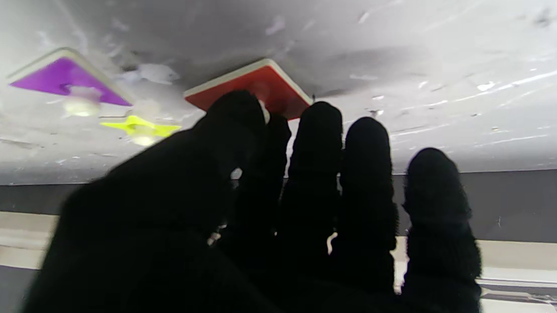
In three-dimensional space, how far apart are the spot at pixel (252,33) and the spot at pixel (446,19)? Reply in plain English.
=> They're about 2.2 inches apart.
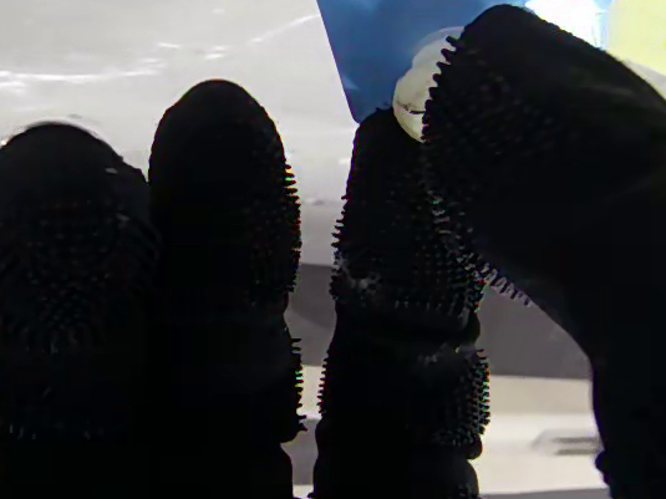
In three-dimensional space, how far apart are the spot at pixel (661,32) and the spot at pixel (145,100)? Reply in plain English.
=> They're about 5.4 inches apart.
